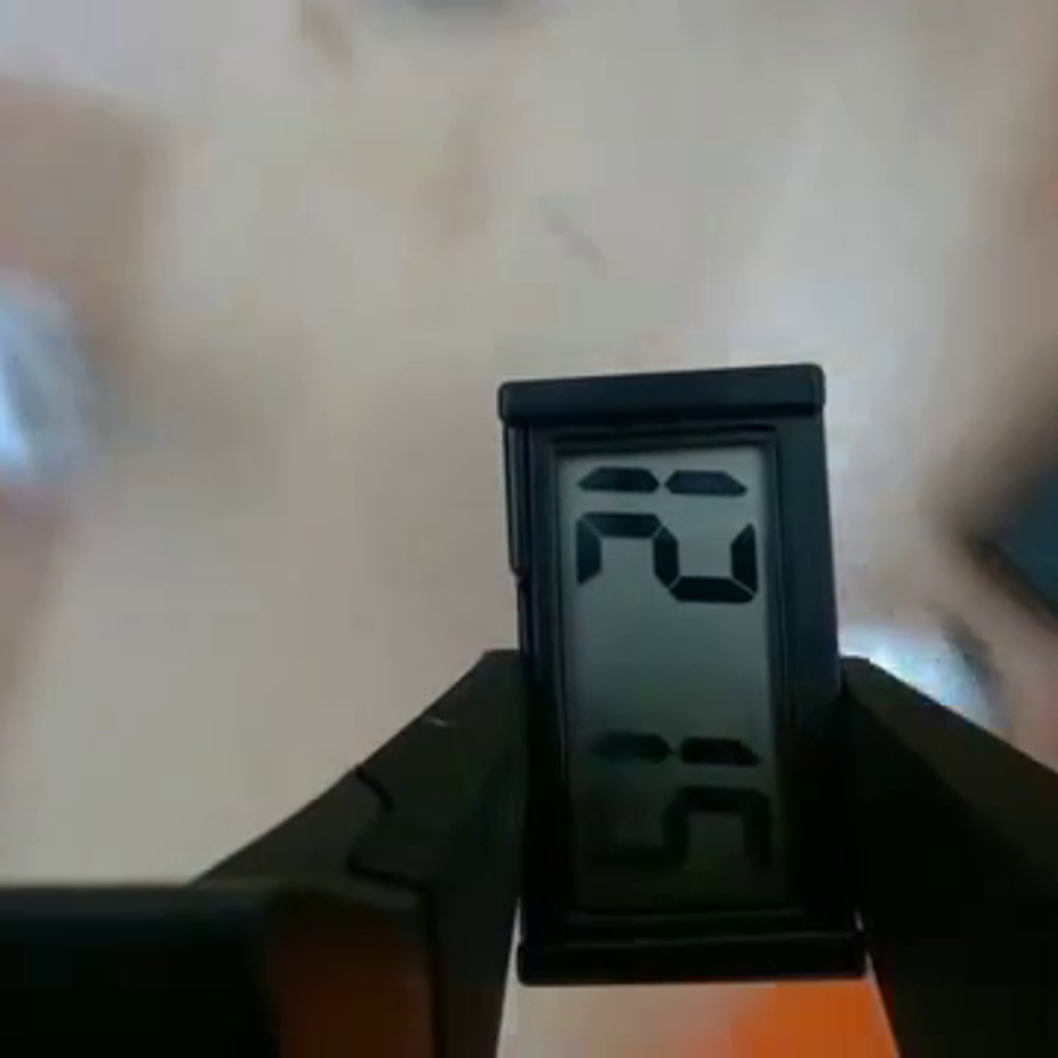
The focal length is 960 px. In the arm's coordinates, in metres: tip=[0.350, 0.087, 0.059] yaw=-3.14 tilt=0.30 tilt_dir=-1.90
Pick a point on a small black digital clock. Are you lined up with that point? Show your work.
Small black digital clock: at (674, 662)
Spot straight below the gripper: (682, 694)
Error right in the picture ≈ -0.004 m
Error up in the picture ≈ 0.007 m
Picture right, in the arm's axes = (cos(yaw), sin(yaw)) = (cos(-3.14), sin(-3.14)) = (-1.000, -0.002)
Picture up, in the arm's axes = (-sin(yaw), cos(yaw)) = (0.002, -1.000)
Move = error right × picture right + error up × picture up = -0.004 × (-1.000, -0.002) + 0.007 × (0.002, -1.000) = (0.004, -0.007) m
Goal = tip + move = (0.350, 0.087) + (0.004, -0.007) = (0.354, 0.080) m
Distance to move = √(0.004² + (-0.007)²) = 0.008 m
Lined up (within 0.02 m)? 0.008 < 0.02, so yes
